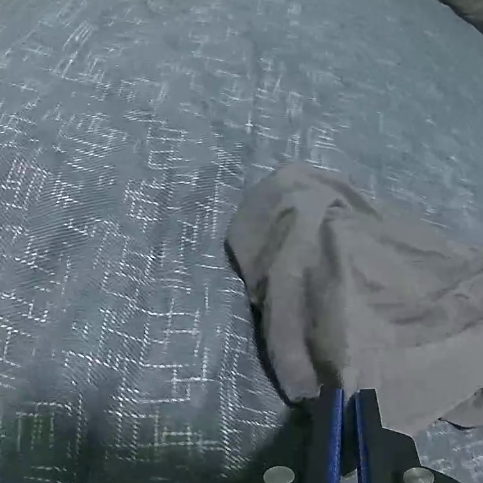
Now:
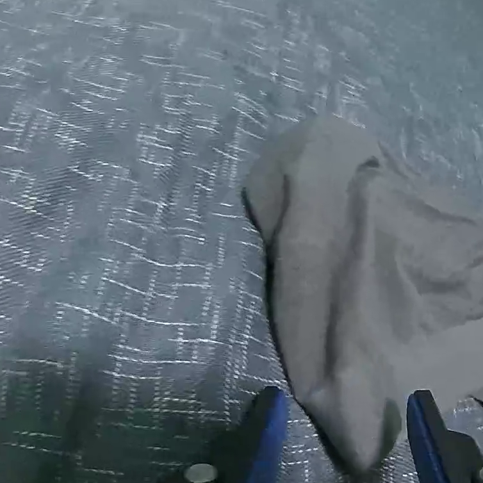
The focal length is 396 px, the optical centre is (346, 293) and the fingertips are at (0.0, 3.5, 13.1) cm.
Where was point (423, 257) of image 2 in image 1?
[396, 290]
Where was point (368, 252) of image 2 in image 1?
[344, 290]
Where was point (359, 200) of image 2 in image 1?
[333, 244]
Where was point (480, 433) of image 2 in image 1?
[456, 453]
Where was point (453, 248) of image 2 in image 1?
[426, 280]
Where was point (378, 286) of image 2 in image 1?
[356, 320]
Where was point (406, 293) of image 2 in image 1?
[383, 325]
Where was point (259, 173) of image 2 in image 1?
[238, 223]
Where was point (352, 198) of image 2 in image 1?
[326, 242]
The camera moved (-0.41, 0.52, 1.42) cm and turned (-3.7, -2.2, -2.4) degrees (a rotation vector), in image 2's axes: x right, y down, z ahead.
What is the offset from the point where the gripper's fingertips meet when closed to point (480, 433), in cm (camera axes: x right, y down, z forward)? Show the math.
In image 1: (456, 453)
Lens distortion: too large to triangulate
Depth by eye ≈ 16.9 cm
Right of the camera ≈ 6.3 cm
Down from the camera ≈ 6.5 cm
From the fingertips = (right, down, depth) - fingertips = (6.3, 6.5, 16.9) - (0.0, 3.5, 13.1) = (6.3, 3.0, 3.8) cm
Between the fingers? no
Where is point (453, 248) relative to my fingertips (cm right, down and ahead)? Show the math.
In image 1: (426, 280)
Lens distortion: too large to triangulate
Depth by eye ≈ 19.1 cm
Right of the camera = (x - centre x) × depth / focal length = (453 - 346) × 19.1 / 396 = 5.2 cm
Down from the camera = (y - centre y) × depth / focal length = (248 - 293) × 19.1 / 396 = -2.2 cm
From the fingertips = (right, down, depth) - fingertips = (5.2, -2.2, 19.1) - (0.0, 3.5, 13.1) = (5.2, -5.7, 6.0) cm
Between the fingers? no
